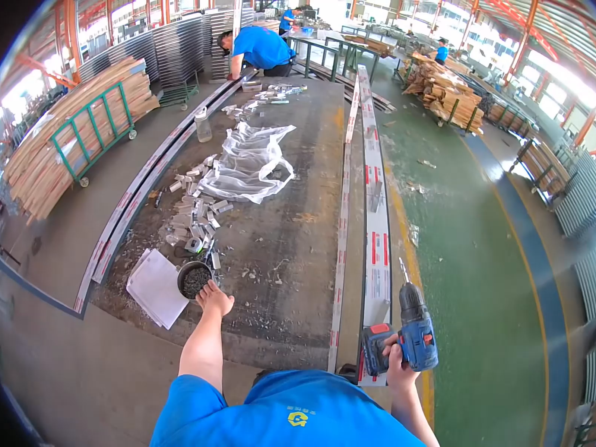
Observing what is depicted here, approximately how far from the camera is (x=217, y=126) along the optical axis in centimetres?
153.6

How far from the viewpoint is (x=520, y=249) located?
2.381m

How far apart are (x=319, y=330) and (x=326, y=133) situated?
1.216 meters

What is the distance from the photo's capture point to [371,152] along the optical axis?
0.911m

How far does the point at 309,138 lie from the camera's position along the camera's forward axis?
4.585 ft

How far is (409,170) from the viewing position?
271.2 cm

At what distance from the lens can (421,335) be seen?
0.277 m

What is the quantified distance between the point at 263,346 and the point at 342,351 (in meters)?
0.976

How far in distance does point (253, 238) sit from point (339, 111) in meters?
1.350

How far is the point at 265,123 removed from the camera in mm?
1540

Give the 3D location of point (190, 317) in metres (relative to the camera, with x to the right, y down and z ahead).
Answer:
(-0.419, 0.349, 0.751)

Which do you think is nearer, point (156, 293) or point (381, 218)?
point (381, 218)

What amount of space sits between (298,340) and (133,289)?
0.747 metres

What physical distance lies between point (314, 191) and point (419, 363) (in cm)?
93.9

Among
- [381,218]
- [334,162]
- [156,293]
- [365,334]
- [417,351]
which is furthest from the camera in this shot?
[334,162]

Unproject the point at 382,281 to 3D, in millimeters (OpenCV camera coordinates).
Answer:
(224, 154, 568)

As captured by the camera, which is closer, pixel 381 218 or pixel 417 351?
pixel 417 351

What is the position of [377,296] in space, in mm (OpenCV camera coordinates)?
(203, 189, 543)

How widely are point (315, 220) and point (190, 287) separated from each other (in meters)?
0.600

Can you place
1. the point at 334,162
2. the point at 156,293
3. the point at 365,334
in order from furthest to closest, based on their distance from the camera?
1. the point at 334,162
2. the point at 156,293
3. the point at 365,334

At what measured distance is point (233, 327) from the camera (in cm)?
74.6

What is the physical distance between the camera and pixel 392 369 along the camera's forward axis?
0.320 meters
